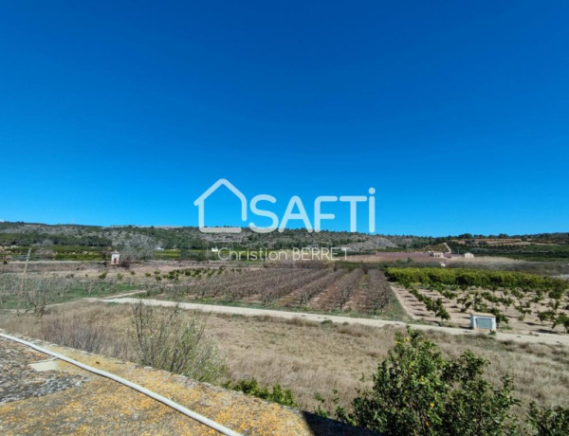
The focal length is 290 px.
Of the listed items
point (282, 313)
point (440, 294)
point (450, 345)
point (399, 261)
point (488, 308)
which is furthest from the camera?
point (399, 261)

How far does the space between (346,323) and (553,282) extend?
35433 millimetres

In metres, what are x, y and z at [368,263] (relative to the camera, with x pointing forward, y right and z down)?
(54.03, 15.87, 8.70)

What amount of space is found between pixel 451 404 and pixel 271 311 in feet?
54.3

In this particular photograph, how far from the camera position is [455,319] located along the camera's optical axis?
18375 mm

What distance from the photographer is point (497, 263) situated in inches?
1868

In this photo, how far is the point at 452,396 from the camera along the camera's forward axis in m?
2.95

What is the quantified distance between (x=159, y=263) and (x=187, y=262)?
567 centimetres

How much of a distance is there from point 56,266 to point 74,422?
50.2m

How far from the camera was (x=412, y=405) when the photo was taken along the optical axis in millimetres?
2959

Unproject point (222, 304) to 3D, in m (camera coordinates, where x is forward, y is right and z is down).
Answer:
(20.75, -4.51, 6.30)

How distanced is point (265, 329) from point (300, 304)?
7.60 m

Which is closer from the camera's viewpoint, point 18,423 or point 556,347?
point 18,423

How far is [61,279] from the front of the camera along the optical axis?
2534 cm

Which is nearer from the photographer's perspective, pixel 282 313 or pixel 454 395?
pixel 454 395

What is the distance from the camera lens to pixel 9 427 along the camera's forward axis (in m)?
1.90

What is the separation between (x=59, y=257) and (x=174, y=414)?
6402 cm

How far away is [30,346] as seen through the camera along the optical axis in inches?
145

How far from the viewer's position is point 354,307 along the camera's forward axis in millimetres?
21469

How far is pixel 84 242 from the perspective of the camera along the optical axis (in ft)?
262

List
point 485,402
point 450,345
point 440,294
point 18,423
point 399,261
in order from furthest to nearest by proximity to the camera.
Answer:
point 399,261, point 440,294, point 450,345, point 485,402, point 18,423

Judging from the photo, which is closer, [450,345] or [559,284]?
[450,345]

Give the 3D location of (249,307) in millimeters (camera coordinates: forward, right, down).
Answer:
(19812, -2400, 6213)
